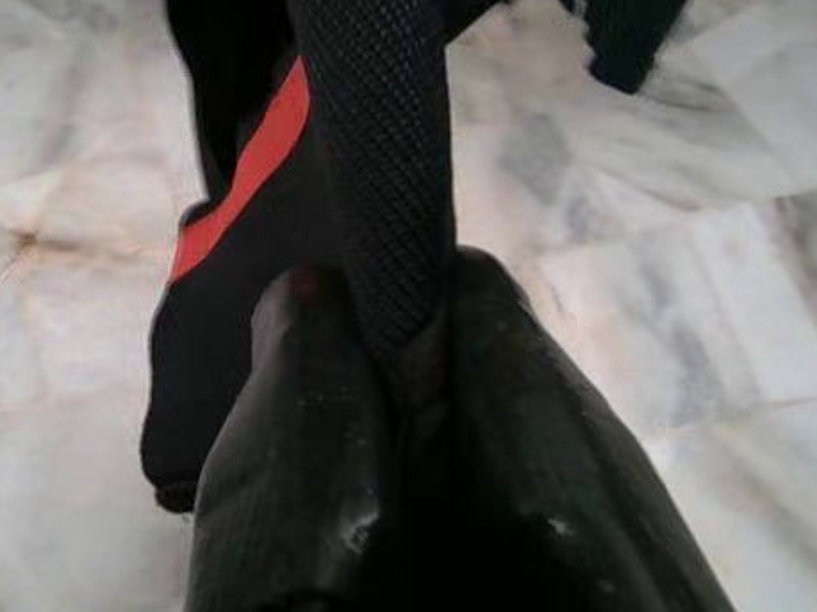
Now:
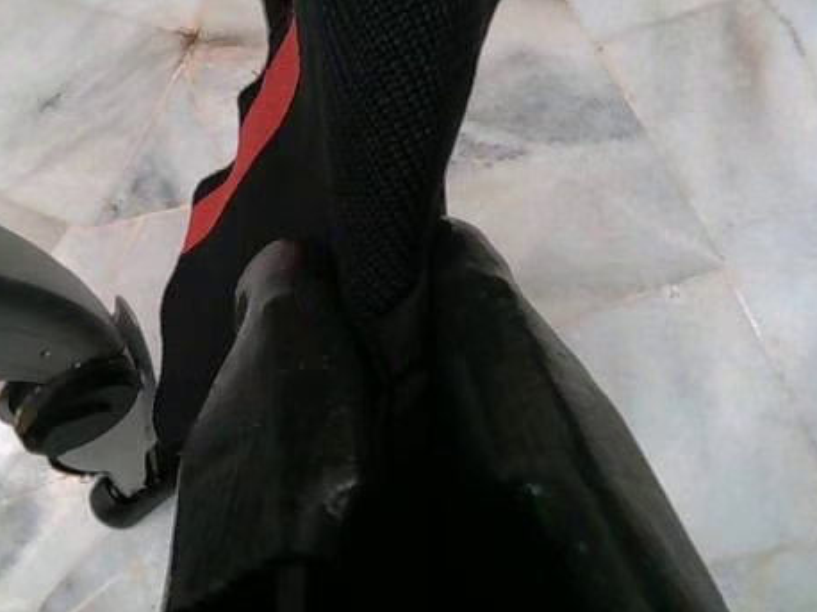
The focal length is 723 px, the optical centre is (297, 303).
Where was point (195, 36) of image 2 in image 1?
[31, 237]
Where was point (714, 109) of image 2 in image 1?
hidden
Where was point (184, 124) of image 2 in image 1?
[6, 323]
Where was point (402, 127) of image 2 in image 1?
on the gripper
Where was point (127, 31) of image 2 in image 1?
out of view
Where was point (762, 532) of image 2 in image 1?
out of view
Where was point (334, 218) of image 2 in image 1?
on the gripper
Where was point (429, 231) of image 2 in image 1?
on the gripper
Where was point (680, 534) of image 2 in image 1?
on the gripper
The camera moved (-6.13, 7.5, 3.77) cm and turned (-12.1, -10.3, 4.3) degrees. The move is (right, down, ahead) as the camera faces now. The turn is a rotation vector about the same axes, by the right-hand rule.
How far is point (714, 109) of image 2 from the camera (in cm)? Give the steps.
Match in image 1: hidden, so can't triangulate
Estimated depth: about 78.9 cm
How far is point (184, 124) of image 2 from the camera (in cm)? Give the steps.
Match in image 1: (6, 323)
Lens distortion: small
Without the rotation = (6, 323) rotated by (12.1, 10.3, -4.3) degrees = (142, 188)
Parallax in y = 188 - 124 = 64 px
Pixels from centre = 188 - 303 = -115 px
Depth = (focal length * move down - pixels from centre * move ahead) / parallax = (723 * 7.5 - (-115) * 3.77) / 64 = (5422.5 - (-433.55)) / 64 = 5856.05 / 64 = 91.5 cm
